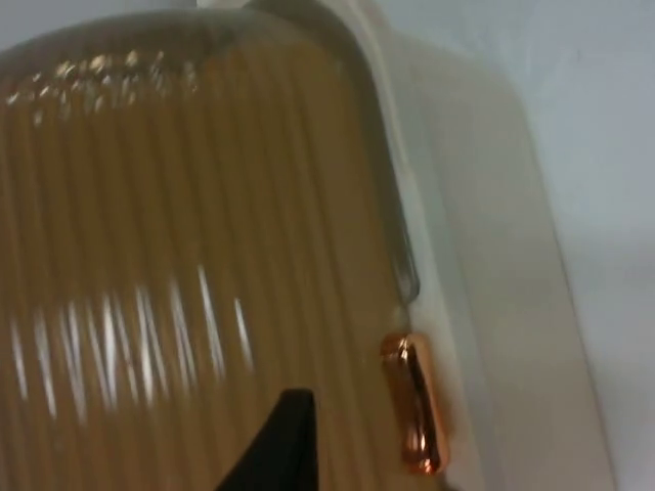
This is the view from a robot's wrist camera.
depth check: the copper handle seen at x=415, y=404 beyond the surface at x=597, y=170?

Nope.

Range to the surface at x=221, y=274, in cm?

20.3 cm.

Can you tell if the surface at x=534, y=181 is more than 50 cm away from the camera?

Nope.

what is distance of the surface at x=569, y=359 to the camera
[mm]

289 mm.

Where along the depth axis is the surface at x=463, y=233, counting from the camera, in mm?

252 mm.

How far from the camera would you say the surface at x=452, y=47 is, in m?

0.336 m.

